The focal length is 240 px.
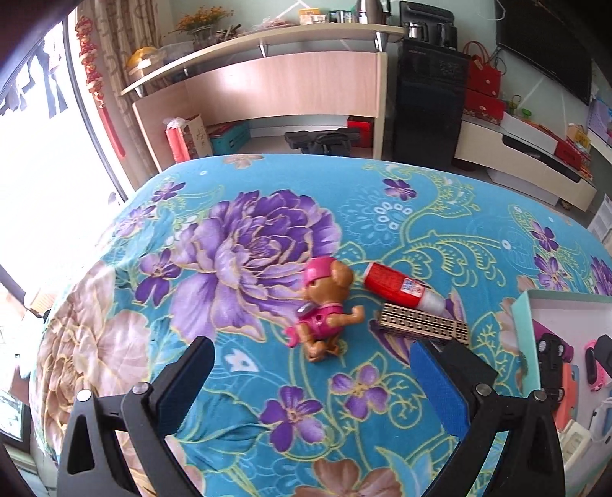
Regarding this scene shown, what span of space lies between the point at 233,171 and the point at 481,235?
0.371 meters

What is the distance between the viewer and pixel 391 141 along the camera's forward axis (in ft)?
3.667

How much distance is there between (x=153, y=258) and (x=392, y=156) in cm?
124.4

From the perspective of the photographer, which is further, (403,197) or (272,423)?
(403,197)

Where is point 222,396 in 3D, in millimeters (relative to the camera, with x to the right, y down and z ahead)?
(-67, 96, 151)

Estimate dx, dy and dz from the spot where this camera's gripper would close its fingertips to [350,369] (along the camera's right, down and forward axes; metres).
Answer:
(0.030, 0.039, 0.031)

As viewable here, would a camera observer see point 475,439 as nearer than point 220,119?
Yes

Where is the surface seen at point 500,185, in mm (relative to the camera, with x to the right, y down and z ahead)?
(1177, -523, 1027)

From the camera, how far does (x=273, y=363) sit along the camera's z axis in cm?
16.7

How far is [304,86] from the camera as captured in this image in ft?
3.313

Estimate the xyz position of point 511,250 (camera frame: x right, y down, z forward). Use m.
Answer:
(0.248, -0.024, 0.210)

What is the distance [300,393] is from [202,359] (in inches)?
3.36

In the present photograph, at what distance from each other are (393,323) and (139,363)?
228 millimetres

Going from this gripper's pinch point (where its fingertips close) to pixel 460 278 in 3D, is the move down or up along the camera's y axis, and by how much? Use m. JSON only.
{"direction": "up", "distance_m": 0.026}

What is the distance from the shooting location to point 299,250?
23.4 cm

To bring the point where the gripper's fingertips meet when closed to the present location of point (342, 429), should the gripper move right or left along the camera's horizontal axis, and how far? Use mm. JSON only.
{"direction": "right", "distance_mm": 22}

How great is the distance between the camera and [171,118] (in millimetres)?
953

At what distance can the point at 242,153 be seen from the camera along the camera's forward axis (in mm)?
1349

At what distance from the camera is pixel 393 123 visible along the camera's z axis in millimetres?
981

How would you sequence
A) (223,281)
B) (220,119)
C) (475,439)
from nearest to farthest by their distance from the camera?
(475,439), (223,281), (220,119)

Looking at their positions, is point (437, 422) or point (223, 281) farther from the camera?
point (223, 281)

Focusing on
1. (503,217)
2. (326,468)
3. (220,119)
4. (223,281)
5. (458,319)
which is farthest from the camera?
(220,119)

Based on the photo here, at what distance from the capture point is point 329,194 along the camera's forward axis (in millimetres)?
282

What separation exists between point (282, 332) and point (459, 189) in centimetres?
30.2

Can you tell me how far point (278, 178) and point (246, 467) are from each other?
0.336 metres

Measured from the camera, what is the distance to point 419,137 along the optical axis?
95.2 centimetres

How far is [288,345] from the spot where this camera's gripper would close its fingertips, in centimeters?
4.6
